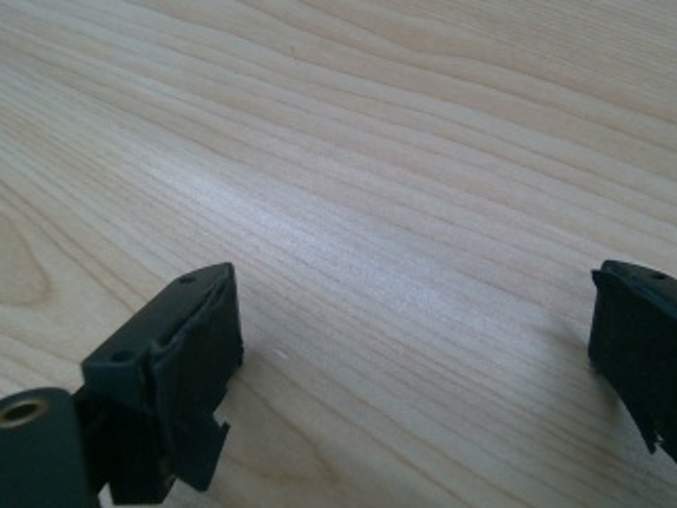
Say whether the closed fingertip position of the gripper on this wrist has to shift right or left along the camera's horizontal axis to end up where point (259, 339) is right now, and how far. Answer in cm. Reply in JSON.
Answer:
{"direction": "left", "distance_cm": 3.7}

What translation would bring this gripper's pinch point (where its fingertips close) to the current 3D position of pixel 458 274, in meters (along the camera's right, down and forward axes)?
(0.011, -0.001, 0.002)

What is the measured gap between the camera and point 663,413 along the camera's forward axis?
0.068 m

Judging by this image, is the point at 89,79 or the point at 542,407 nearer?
the point at 542,407

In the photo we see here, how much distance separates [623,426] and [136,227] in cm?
12.7

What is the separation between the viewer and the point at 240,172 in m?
0.133

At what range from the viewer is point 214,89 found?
0.148 meters

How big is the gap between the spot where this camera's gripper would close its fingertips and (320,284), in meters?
0.023

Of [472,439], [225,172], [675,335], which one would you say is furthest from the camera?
[225,172]

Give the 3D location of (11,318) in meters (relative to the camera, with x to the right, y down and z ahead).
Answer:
(-0.078, 0.016, 0.117)

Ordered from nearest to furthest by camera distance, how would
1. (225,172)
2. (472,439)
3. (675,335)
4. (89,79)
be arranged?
(675,335), (472,439), (225,172), (89,79)

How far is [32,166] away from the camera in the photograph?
0.457 feet

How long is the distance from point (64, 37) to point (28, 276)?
0.304 ft

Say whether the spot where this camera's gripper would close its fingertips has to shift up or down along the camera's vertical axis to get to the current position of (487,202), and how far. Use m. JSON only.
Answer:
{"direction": "up", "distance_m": 0.020}

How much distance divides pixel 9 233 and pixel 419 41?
13.4 centimetres

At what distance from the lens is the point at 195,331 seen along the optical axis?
2.88 inches

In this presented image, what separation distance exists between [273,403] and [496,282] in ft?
0.195

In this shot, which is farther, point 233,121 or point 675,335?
point 233,121

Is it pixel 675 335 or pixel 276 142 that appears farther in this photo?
pixel 276 142

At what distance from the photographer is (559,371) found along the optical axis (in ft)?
0.328

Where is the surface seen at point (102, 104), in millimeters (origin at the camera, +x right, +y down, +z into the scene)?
(-73, -47, 149)

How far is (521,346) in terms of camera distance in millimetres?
103

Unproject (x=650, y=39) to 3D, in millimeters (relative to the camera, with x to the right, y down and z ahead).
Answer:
(106, -73, 146)

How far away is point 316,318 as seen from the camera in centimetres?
11.1

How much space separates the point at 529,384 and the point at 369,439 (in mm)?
38

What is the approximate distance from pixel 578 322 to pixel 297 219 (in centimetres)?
7.5

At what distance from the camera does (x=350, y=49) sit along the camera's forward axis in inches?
6.02
